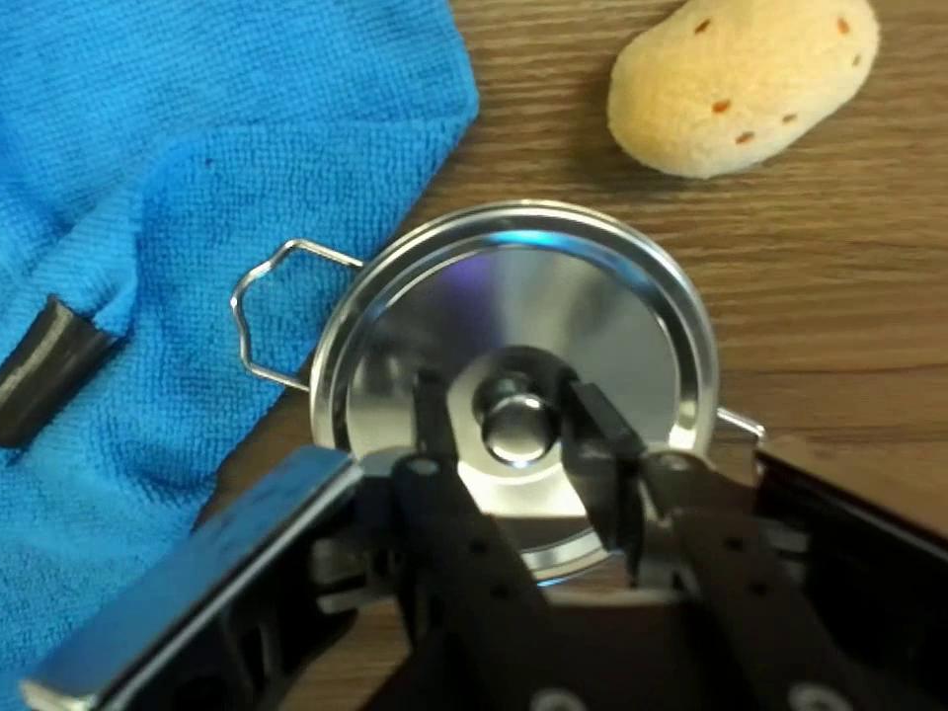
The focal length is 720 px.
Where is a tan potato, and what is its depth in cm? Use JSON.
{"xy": [742, 90], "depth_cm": 15.3}
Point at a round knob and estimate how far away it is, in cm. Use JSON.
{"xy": [518, 431], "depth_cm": 17.0}
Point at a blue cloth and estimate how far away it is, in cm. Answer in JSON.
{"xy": [9, 147], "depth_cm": 18.1}
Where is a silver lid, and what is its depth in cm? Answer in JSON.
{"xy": [602, 325], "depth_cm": 17.3}
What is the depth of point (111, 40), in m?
0.177
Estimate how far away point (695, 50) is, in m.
0.155
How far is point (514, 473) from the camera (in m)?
0.180
